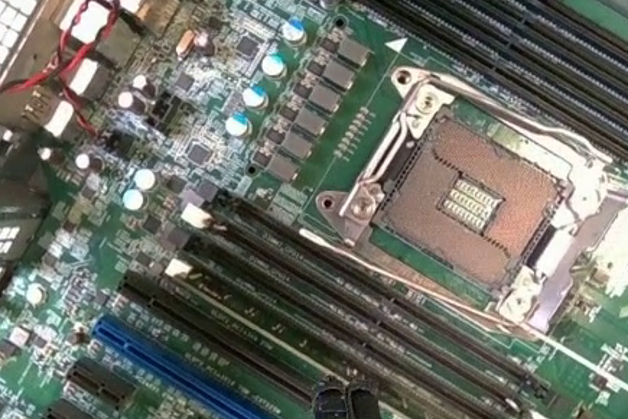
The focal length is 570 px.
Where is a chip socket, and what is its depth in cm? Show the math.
Location: (468, 201)
Edge pixels: (406, 164), (536, 243)
Apparent size = sqrt((536 - 406)**2 + (243 - 164)**2) = 152 px
Real size ~ 5.8 cm
Distance = focal length * real size / apparent size = 570 * 5.8 / 152 = 21.8 cm
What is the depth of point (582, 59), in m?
0.209
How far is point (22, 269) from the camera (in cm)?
23.1
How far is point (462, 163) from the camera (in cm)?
21.6
